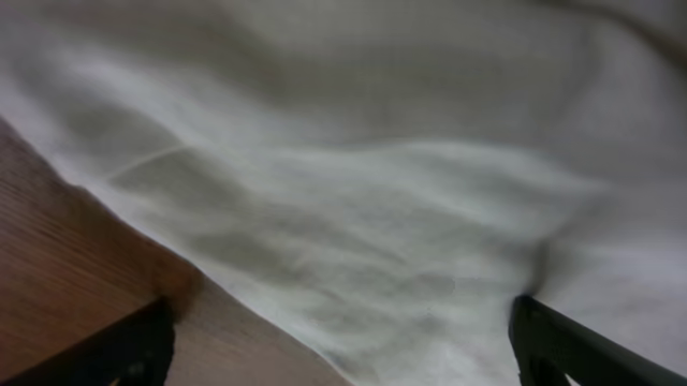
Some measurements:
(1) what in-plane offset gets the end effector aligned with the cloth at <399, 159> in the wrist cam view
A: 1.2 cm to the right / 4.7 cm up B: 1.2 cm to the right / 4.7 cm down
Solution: A
